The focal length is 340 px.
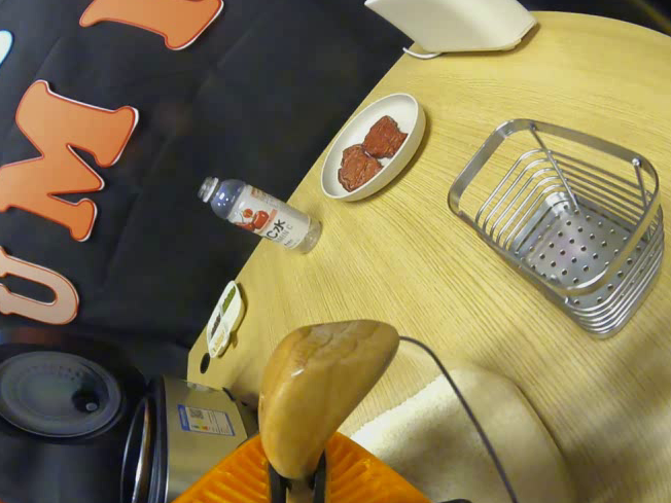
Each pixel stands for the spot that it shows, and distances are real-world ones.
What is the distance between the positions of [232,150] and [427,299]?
1.740 feet

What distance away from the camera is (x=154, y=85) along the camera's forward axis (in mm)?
491

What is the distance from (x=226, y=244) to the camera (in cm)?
74.6

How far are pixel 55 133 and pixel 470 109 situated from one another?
0.744 meters

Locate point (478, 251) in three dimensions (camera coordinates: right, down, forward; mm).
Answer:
(121, -2, 260)

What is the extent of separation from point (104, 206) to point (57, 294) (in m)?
0.351

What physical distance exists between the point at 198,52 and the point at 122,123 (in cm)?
21.9

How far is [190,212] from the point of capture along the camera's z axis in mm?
673

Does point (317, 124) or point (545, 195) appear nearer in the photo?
point (545, 195)

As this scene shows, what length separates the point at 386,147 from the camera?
420mm

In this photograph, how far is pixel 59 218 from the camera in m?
0.554

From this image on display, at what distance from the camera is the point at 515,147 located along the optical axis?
263 mm

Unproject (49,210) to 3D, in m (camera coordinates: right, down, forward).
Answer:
(-0.639, -0.130, 0.534)

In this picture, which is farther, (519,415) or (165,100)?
(165,100)

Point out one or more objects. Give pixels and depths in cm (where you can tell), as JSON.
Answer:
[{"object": "wooden spoon", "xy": [319, 397]}, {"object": "worktop", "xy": [457, 265], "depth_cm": 27.2}]

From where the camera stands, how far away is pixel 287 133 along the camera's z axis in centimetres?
63.5

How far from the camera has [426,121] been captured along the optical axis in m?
0.398

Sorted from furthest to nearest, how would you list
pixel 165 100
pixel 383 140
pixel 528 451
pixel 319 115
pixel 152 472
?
pixel 319 115 > pixel 165 100 > pixel 383 140 > pixel 152 472 > pixel 528 451
